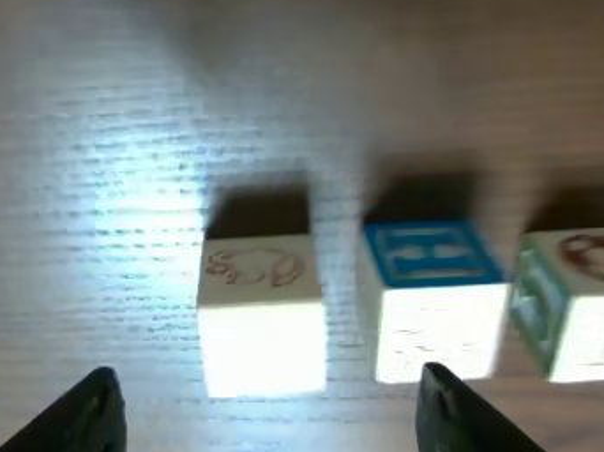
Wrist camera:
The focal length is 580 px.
**If you average the pixel positions of the pale block at (262, 327) and the blue-H block at (431, 253), is the result to the right or left of the pale block at (262, 327)?**
Right

**In the camera image, if the gripper moves a little to the right, is it moving toward or away from the blue-H block at (431, 253)?**
Toward

